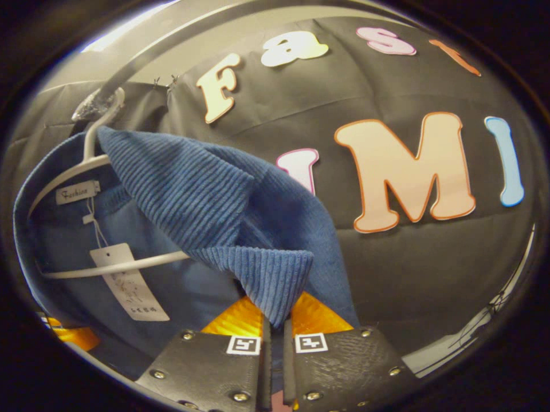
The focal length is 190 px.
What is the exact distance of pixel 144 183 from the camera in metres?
0.08

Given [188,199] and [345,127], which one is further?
[345,127]

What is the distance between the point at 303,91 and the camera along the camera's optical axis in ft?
1.37

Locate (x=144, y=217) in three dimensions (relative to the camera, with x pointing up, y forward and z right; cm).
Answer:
(-1.0, 12.7, -11.2)

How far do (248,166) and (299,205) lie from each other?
5.1 centimetres

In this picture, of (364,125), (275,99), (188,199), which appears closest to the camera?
(188,199)

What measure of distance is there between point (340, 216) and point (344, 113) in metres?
0.30

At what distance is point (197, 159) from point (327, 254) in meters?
0.13

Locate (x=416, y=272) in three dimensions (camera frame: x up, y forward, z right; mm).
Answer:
(-195, 342, 371)

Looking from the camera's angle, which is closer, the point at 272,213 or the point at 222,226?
the point at 222,226

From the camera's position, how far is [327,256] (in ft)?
0.47

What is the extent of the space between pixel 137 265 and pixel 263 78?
2.119ft

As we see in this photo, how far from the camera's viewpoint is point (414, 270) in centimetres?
34.5

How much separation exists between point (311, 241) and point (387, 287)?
427mm

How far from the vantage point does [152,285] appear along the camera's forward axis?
4.92 inches

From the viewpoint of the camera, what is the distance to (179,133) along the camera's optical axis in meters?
0.70

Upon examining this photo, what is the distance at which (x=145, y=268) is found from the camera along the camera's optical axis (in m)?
0.12

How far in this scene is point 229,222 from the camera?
105 mm

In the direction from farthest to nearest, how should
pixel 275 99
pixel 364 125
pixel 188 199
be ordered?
pixel 275 99 > pixel 364 125 > pixel 188 199

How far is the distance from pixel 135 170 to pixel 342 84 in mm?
510

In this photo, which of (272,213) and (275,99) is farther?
(275,99)

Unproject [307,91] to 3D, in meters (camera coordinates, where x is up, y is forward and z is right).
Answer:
(0.364, 0.411, 0.091)

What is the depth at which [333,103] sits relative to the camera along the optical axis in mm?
385
